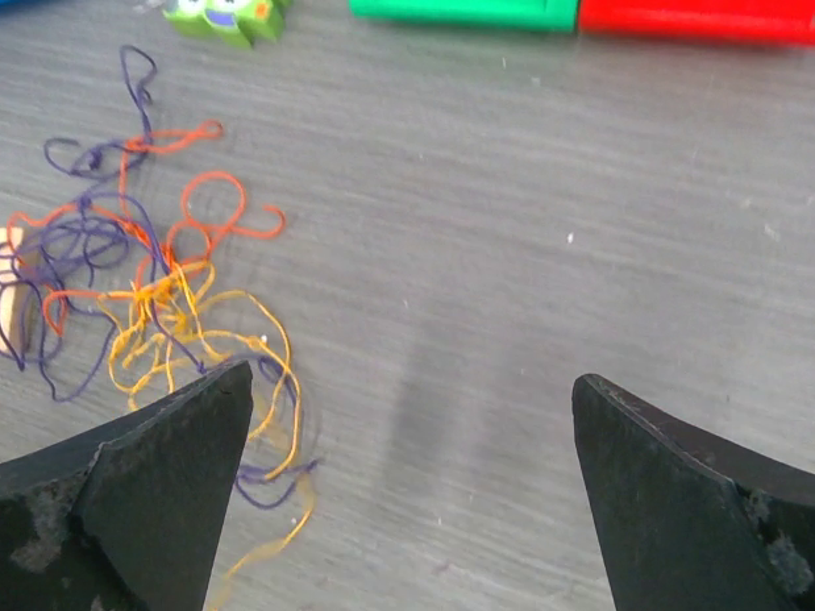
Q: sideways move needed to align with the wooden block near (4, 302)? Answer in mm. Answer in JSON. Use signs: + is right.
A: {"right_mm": -243}
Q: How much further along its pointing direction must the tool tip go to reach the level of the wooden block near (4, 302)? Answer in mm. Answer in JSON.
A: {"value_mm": 136}
